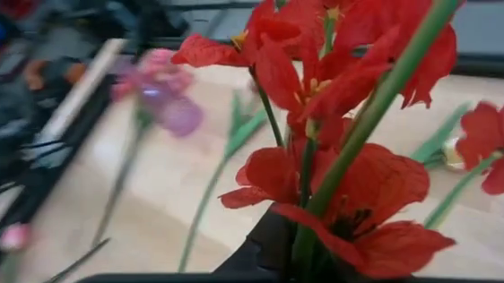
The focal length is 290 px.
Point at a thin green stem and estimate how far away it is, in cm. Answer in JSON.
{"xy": [197, 219], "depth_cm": 41.0}
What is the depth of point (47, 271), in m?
0.49
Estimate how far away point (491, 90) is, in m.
0.33
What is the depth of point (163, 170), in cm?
48.1
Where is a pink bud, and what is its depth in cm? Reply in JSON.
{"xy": [13, 238], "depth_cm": 52.7}
